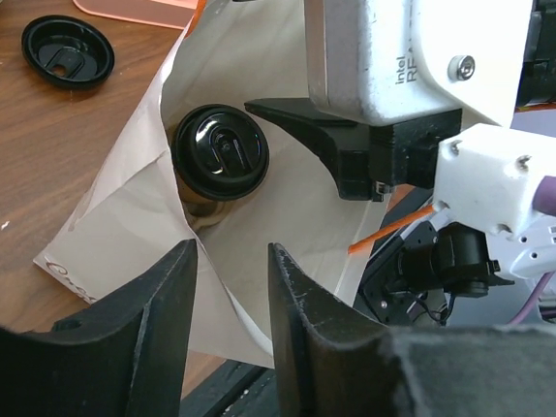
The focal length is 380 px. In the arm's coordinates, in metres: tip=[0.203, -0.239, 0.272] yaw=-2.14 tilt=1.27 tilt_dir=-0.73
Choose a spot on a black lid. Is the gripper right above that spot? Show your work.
Black lid: at (70, 53)
Going straight down, the gripper lands at: (117, 304)
Gap right in the image: about -0.086 m
Gap up in the image: about 0.257 m
Image right, in the arm's axes = (cos(yaw), sin(yaw)) = (cos(-2.14), sin(-2.14)) = (-0.539, -0.842)
Image up, in the arm's axes = (-sin(yaw), cos(yaw)) = (0.842, -0.539)
Move = gap right * image right + gap up * image up = -0.086 * (-0.539, -0.842) + 0.257 * (0.842, -0.539) = (0.263, -0.066) m
New position = tip + move = (0.203, -0.239) + (0.263, -0.066) = (0.466, -0.305) m
Distance to move = sqrt(0.263^2 + (-0.066)^2) = 0.271 m
Lined up (within 0.02 m)? 0.271 >= 0.02, so no
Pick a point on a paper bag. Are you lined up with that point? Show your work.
Paper bag: at (244, 52)
Going straight down, the gripper lands at: (117, 304)
Gap right in the image: about 0.046 m
Gap up in the image: about 0.184 m
Image right, in the arm's axes = (cos(yaw), sin(yaw)) = (cos(-2.14), sin(-2.14)) = (-0.539, -0.842)
Image up, in the arm's axes = (-sin(yaw), cos(yaw)) = (0.842, -0.539)
Move = gap right * image right + gap up * image up = 0.046 * (-0.539, -0.842) + 0.184 * (0.842, -0.539) = (0.130, -0.138) m
New position = tip + move = (0.203, -0.239) + (0.130, -0.138) = (0.333, -0.377) m
Distance to move = sqrt(0.130^2 + (-0.138)^2) = 0.190 m
Lined up (within 0.02 m)? 0.190 >= 0.02, so no
